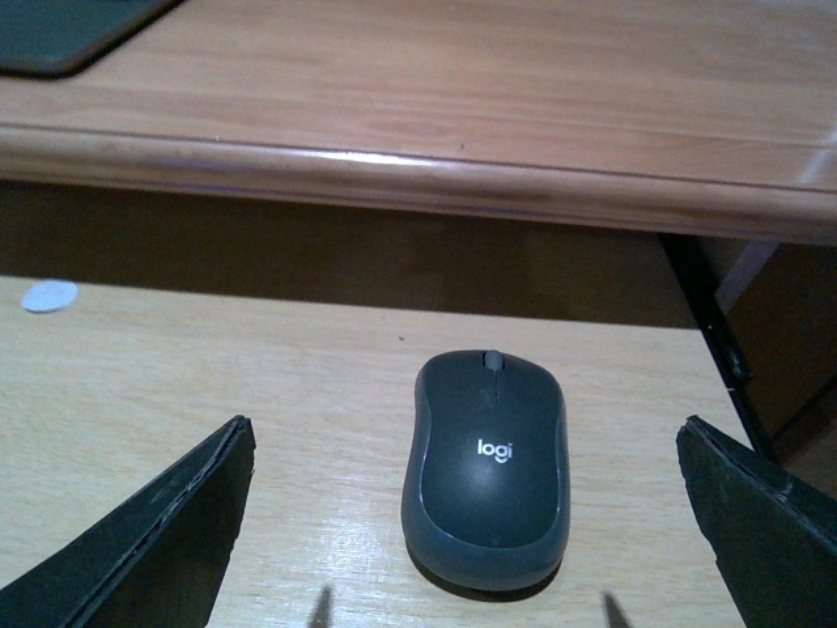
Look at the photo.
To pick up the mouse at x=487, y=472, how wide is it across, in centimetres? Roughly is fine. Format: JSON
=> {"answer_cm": 5}
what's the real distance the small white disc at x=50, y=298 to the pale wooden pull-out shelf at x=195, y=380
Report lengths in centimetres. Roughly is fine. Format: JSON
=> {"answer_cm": 9}
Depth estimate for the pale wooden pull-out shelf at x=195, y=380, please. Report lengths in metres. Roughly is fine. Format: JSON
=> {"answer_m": 0.23}
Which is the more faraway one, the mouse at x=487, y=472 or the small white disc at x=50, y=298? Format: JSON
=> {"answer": "small white disc"}
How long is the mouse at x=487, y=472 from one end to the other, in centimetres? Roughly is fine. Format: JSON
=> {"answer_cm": 9}
